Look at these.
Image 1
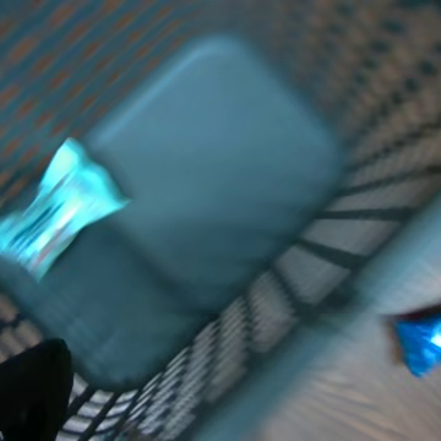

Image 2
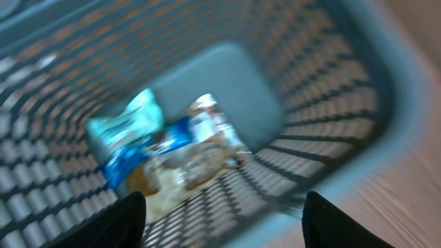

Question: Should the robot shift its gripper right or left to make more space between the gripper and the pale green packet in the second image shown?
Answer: Right

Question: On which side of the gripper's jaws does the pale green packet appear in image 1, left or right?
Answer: Left

